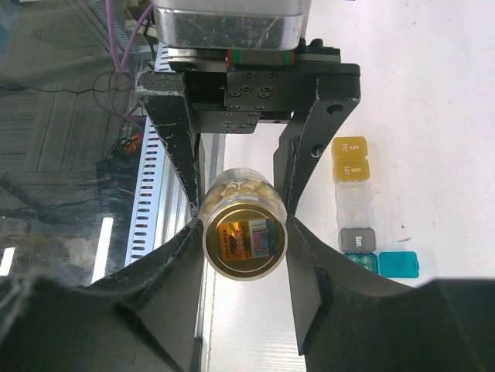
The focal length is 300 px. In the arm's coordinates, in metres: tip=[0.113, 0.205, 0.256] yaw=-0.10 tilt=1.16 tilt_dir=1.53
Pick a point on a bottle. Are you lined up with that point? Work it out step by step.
Bottle: at (243, 213)
Spot straight below the gripper: (245, 223)
Offset right in the image ≈ 0.000 m
Offset up in the image ≈ 0.003 m
Image right, in the arm's axes = (cos(yaw), sin(yaw)) = (cos(-0.10), sin(-0.10)) = (0.995, -0.100)
Image up, in the arm's axes = (-sin(yaw), cos(yaw)) = (0.100, 0.995)
Move = offset right × image right + offset up × image up = 0.000 × (0.995, -0.100) + 0.003 × (0.100, 0.995) = (0.000, 0.003) m
Goal = tip + move = (0.113, 0.205) + (0.000, 0.003) = (0.113, 0.208) m
Distance to move = √(0.000² + 0.003²) = 0.003 m
Lined up (within 0.02 m)? 0.003 < 0.02, so yes
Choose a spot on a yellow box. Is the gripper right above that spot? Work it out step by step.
Yellow box: at (348, 147)
Spot straight below the gripper: (245, 223)
Offset right in the image ≈ 0.097 m
Offset up in the image ≈ 0.127 m
Image right, in the arm's axes = (cos(yaw), sin(yaw)) = (cos(-0.10), sin(-0.10)) = (0.995, -0.100)
Image up, in the arm's axes = (-sin(yaw), cos(yaw)) = (0.100, 0.995)
Move = offset right × image right + offset up × image up = 0.097 × (0.995, -0.100) + 0.127 × (0.100, 0.995) = (0.109, 0.117) m
Goal = tip + move = (0.113, 0.205) + (0.109, 0.117) = (0.222, 0.322) m
Distance to move = √(0.109² + 0.117²) = 0.160 m
Lined up (within 0.02 m)? 0.160 ≥ 0.02, so no
